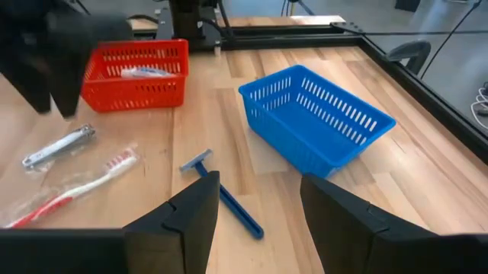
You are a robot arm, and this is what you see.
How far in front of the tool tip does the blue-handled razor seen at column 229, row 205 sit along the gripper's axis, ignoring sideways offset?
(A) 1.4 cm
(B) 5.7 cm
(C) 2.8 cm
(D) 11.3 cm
(D)

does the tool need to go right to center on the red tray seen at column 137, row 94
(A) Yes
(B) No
(B)

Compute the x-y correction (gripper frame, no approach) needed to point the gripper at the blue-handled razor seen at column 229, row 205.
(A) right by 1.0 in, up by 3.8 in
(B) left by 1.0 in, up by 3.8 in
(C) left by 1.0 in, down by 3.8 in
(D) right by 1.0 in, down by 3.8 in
(C)

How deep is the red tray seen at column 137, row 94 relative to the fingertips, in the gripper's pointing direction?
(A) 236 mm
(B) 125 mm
(A)

